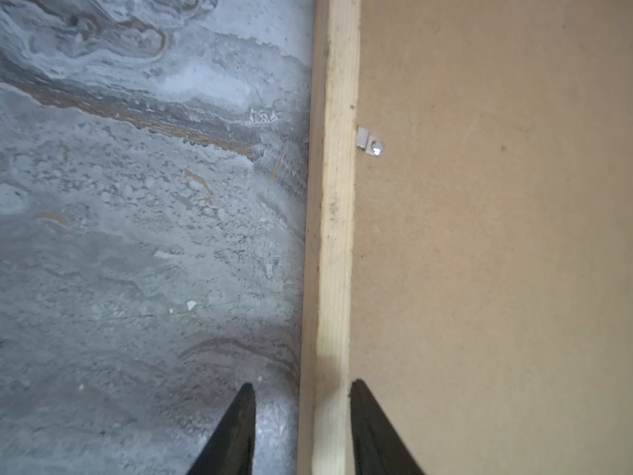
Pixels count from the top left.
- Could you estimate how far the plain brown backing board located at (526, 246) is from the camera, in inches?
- Estimated at 5.9 in.
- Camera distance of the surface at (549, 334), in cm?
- Its depth is about 15.2 cm.
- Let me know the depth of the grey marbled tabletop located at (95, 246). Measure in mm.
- I'd estimate 96 mm.
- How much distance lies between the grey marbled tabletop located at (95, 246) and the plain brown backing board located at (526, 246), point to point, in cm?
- Roughly 20.3 cm.
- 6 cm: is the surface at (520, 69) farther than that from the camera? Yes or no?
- yes
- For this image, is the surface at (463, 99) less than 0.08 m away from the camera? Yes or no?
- no
